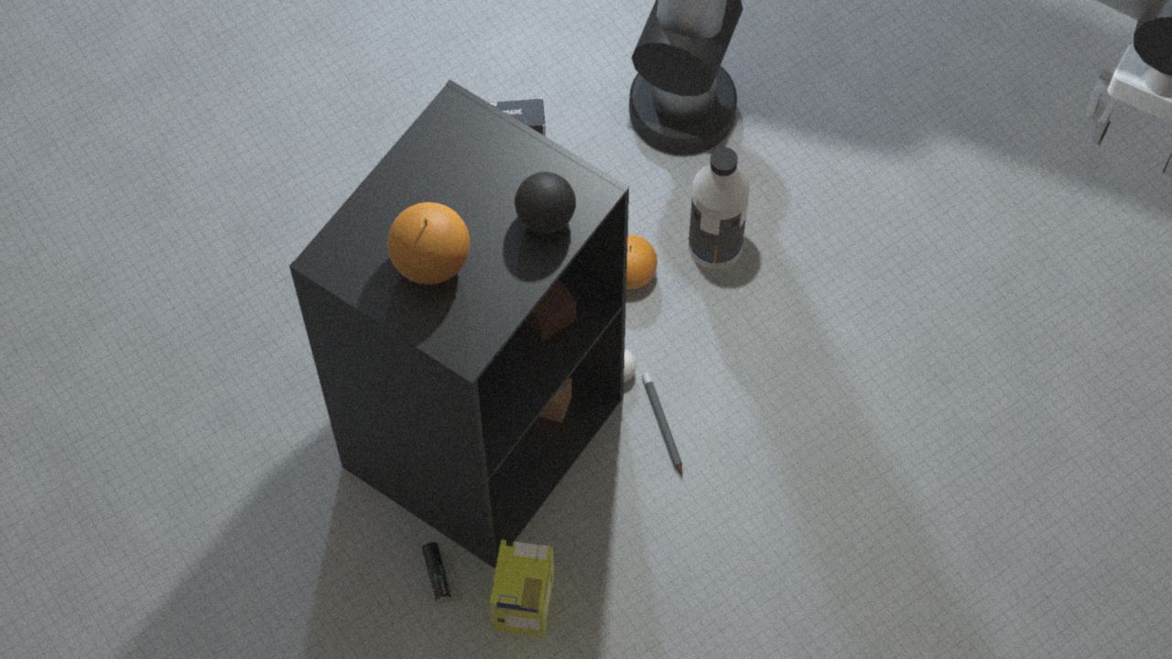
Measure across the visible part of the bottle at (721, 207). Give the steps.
Physical size ≈ 6.2 cm
Edges: (691, 204), (746, 211)
Size in pixels = √((746 - 691)² + (211 - 204)²) = 55 px
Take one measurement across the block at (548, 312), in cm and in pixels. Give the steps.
Physical size ≈ 5.1 cm
Edges: (531, 326), (571, 296)
Size in pixels = √((571 - 531)² + (326 - 296)²) = 50 px
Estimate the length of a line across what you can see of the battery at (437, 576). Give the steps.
Physical size ≈ 6.8 cm
Edges: (429, 543), (444, 602)
Size in pixels = √((444 - 429)² + (602 - 543)²) = 61 px
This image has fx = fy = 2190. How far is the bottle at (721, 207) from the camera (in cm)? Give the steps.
Depth = focal length × physical size / size in pixels = 2190 × 6.2 / 55 = 246.9 cm
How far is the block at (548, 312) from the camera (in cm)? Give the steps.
Depth = focal length × physical size / size in pixels = 2190 × 5.1 / 50 = 223.4 cm
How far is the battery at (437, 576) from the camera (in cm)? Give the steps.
Depth = focal length × physical size / size in pixels = 2190 × 6.8 / 61 = 244.1 cm
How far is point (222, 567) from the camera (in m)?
2.40
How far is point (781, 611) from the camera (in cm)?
237.0
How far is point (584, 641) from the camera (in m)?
2.36
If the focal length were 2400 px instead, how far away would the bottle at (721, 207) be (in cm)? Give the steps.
Depth = focal length × physical size / size in pixels = 2400 × 6.2 / 55 = 270.5 cm
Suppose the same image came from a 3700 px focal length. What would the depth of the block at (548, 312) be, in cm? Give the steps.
Depth = focal length × physical size / size in pixels = 3700 × 5.1 / 50 = 377.4 cm
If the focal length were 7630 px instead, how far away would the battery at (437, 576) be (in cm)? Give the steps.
Depth = focal length × physical size / size in pixels = 7630 × 6.8 / 61 = 850.6 cm
